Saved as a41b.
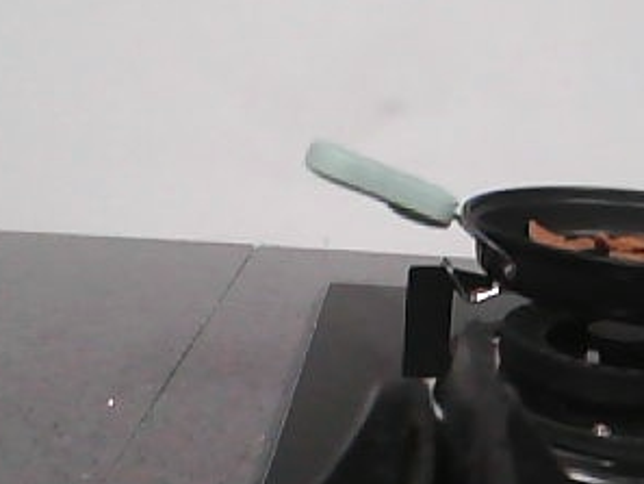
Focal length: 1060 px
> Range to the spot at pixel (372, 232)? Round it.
~30 inches
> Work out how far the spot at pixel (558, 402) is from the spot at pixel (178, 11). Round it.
~16 inches
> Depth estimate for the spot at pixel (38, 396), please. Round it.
~19 inches
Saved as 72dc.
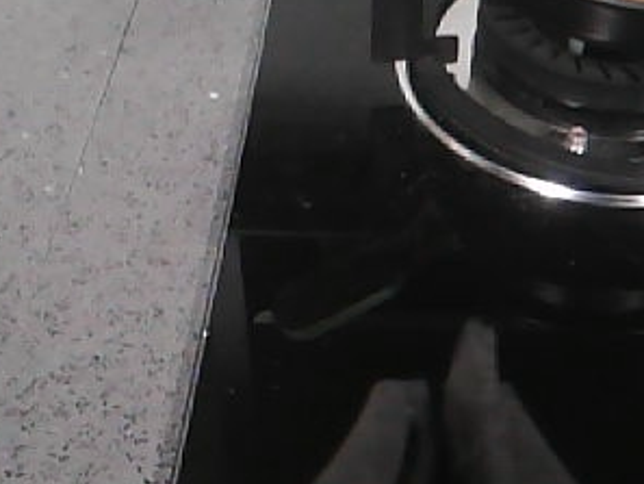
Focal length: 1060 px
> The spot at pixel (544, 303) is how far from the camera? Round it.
~14 inches
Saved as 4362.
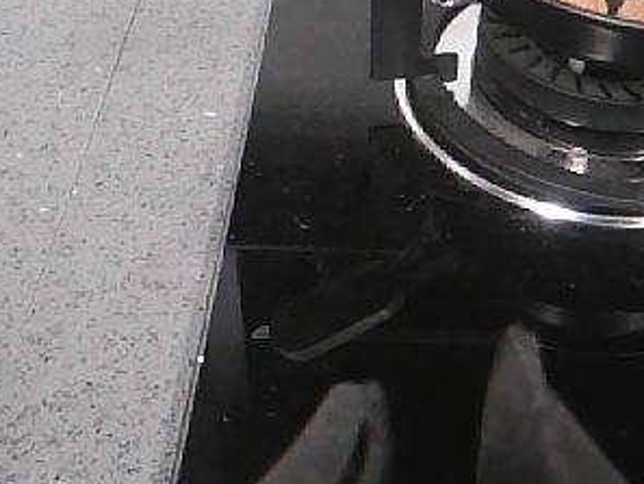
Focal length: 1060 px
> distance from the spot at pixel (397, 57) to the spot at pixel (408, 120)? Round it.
~1 inch
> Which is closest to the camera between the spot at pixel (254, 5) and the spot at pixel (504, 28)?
the spot at pixel (504, 28)
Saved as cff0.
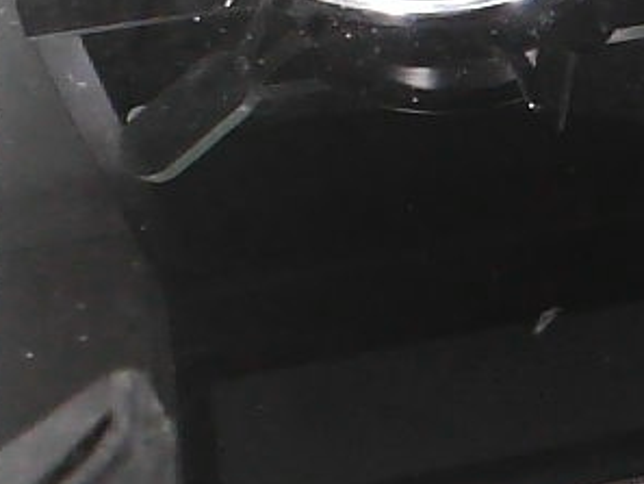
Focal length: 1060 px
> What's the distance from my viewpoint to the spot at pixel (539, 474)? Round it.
~10 inches
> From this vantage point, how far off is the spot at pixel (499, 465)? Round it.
~10 inches
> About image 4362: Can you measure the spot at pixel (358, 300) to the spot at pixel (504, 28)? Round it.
~5 inches
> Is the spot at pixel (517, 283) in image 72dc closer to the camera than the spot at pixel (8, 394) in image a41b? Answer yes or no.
yes
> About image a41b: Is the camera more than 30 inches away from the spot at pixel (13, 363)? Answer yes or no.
no
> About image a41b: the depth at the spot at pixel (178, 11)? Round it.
~29 inches
